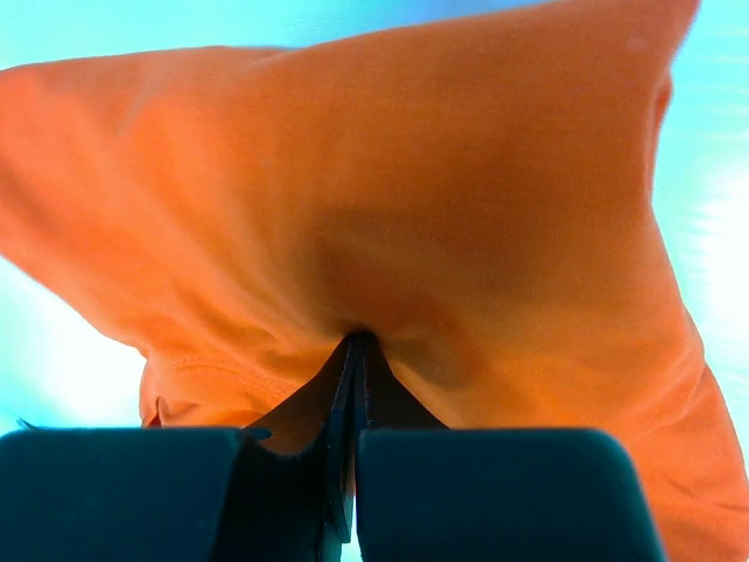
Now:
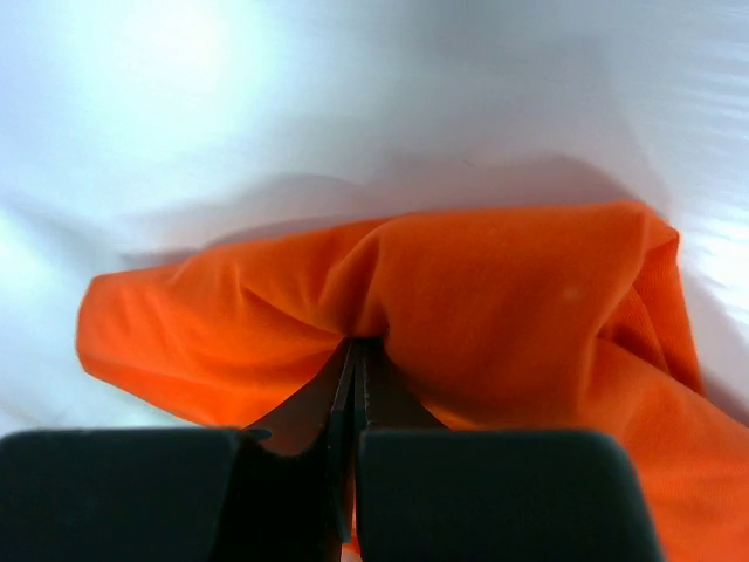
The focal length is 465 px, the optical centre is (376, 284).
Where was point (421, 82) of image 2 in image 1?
out of view
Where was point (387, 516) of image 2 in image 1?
on the gripper
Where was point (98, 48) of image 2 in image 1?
out of view
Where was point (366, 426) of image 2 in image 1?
on the gripper
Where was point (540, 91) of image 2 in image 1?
out of view
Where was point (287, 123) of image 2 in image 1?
out of view
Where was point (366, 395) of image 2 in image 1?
on the gripper
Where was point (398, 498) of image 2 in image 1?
on the gripper
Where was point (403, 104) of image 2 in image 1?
out of view
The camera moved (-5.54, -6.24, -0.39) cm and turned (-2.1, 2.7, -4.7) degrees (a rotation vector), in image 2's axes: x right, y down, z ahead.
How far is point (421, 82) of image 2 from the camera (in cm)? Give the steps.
Same point in image 1: out of view, so can't triangulate
Estimated depth ≈ 11.2 cm
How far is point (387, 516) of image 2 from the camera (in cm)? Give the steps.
Same point in image 1: it moves with the camera, so can't triangulate
Estimated depth ≈ 3.0 cm
